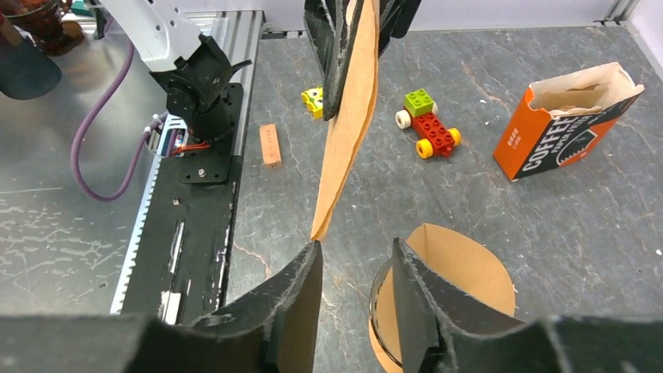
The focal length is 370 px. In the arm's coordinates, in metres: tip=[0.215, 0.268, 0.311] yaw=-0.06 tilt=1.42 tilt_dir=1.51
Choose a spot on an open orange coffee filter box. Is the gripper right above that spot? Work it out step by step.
Open orange coffee filter box: pixel (557, 120)
Where the gripper would land: (356, 362)
Gap right in the picture ~ 0.228 m
Gap up in the picture ~ 0.239 m
Picture right, in the arm's axes = (cos(yaw), sin(yaw)) = (cos(-0.06), sin(-0.06)) = (0.998, -0.060)
Picture up, in the arm's axes = (-sin(yaw), cos(yaw)) = (0.060, 0.998)
Move = gap right * picture right + gap up * picture up = 0.228 * (0.998, -0.060) + 0.239 * (0.060, 0.998) = (0.242, 0.225) m
New position = tip + move = (0.215, 0.268) + (0.242, 0.225) = (0.457, 0.493) m
Length of the move = sqrt(0.242**2 + 0.225**2) = 0.330 m
Lined up (within 0.02 m)? 0.330 >= 0.02, so no
